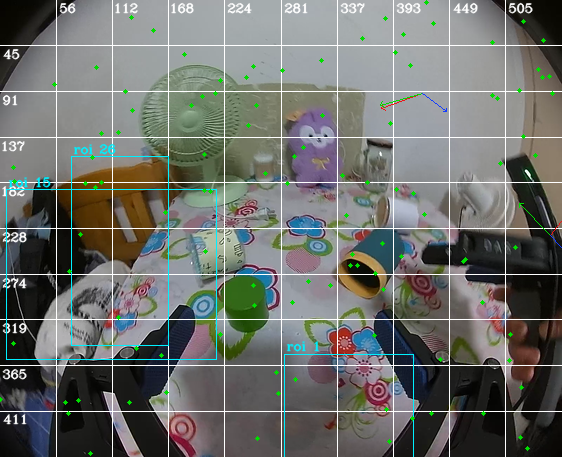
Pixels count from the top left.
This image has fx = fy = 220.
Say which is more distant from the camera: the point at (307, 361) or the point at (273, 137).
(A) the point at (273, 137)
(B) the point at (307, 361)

A

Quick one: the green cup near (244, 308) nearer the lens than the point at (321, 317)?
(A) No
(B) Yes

B

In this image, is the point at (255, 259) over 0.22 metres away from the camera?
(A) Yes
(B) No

A

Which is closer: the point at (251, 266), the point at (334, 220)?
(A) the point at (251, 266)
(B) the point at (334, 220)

A

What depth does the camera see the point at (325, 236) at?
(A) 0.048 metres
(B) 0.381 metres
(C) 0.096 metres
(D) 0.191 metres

B

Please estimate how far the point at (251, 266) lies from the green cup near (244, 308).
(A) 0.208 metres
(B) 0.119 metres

B

